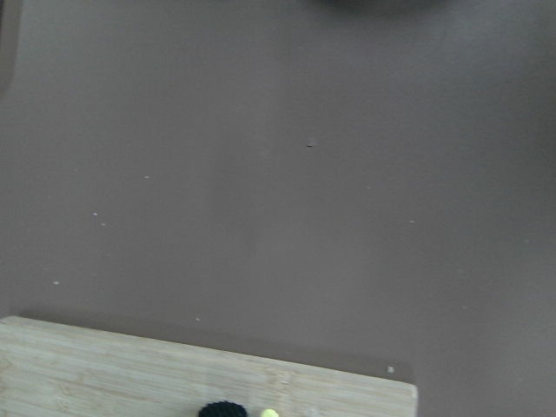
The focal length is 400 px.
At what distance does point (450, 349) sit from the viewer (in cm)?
25.6

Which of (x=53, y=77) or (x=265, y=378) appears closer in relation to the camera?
(x=265, y=378)

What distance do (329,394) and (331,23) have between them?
0.818ft

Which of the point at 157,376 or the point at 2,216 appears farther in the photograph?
the point at 2,216

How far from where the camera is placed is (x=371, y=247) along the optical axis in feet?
0.88

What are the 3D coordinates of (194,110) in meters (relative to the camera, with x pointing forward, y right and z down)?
(0.304, -0.064, -0.073)

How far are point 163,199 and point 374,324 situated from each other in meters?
0.18

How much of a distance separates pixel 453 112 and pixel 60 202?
0.31 metres

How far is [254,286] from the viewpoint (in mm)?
291

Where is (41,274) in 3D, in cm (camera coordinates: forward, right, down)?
(34.1, -20.2, 5.8)

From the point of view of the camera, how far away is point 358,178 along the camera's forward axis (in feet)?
0.89

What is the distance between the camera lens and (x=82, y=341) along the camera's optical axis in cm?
31.0

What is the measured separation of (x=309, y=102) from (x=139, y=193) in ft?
0.49

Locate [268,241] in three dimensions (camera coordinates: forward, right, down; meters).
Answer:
(0.289, -0.008, 0.025)

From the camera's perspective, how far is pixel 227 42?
0.975 feet

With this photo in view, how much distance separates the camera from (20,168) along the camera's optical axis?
348mm

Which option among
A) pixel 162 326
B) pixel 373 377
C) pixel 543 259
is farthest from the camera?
pixel 162 326

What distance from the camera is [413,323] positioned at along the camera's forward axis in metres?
0.26

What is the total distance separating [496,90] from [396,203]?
0.302 ft

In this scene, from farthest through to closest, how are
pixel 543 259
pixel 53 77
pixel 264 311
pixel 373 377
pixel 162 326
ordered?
pixel 53 77
pixel 162 326
pixel 264 311
pixel 373 377
pixel 543 259

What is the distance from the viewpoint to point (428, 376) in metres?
0.26

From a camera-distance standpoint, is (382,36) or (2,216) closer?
(382,36)

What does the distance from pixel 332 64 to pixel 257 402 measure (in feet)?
0.78
